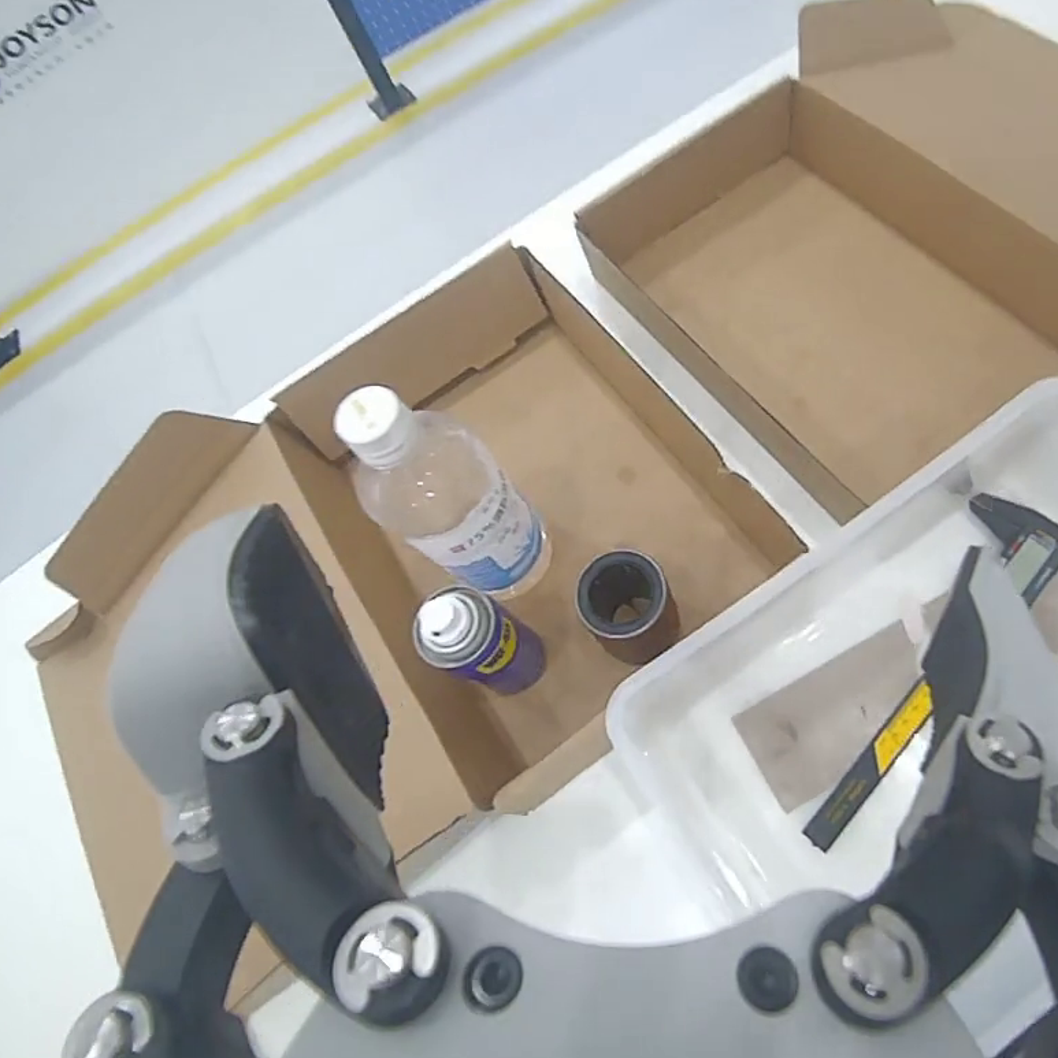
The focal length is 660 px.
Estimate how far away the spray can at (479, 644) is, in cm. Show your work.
Actual size: about 4.4 cm
Opposite edges: (463, 679), (499, 602)
Size in the image = sqrt((499 - 463)^2 + (679 - 602)^2) = 85 px
Depth = focal length * actual size / size in the image = 660 * 4.4 / 85 = 34.2 cm
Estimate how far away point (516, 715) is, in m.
0.406
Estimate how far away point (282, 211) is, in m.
1.969
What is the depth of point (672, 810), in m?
0.284
